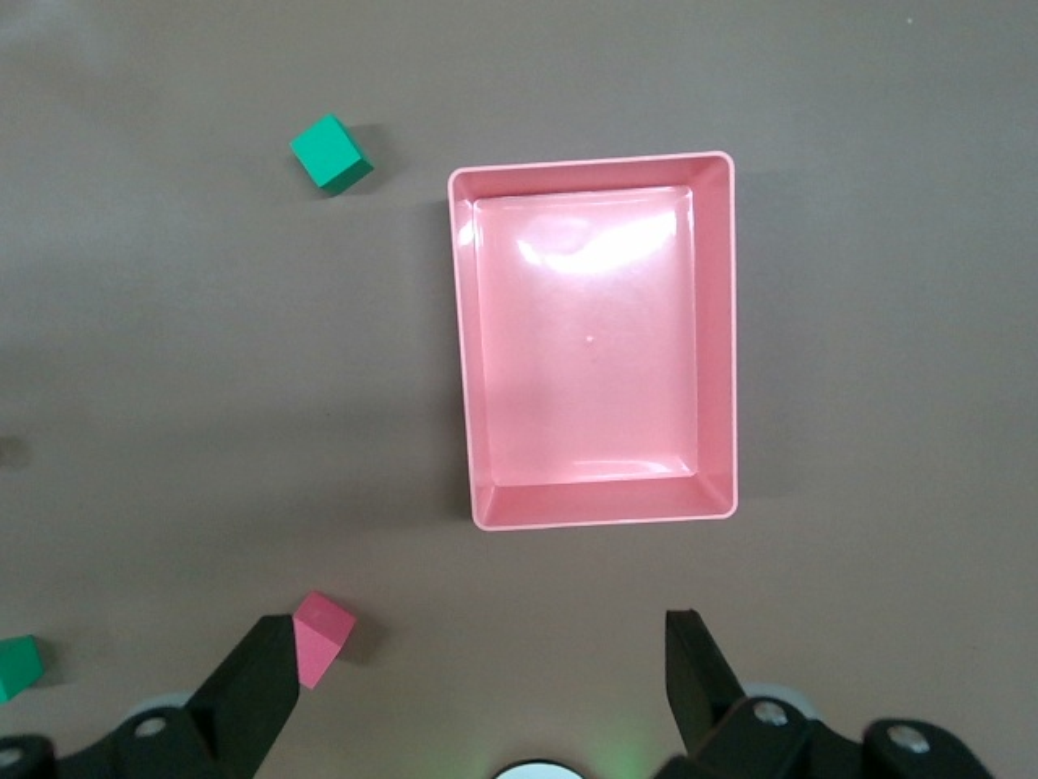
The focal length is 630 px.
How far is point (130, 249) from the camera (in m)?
0.642
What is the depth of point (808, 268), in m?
0.627
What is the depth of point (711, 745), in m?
0.097
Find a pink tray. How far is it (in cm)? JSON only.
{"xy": [596, 266], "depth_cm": 63.3}
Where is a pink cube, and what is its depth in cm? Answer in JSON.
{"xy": [321, 624], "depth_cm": 65.7}
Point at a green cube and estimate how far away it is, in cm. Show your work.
Position in the image: (326, 150)
Edges: (308, 172), (352, 140)
Size in the image = √((352 - 308)² + (172 - 140)²) = 54 px
True size ≈ 5.0 cm
Depth = focal length · true size / size in the image = 630 · 5.0 / 54 = 58.3 cm
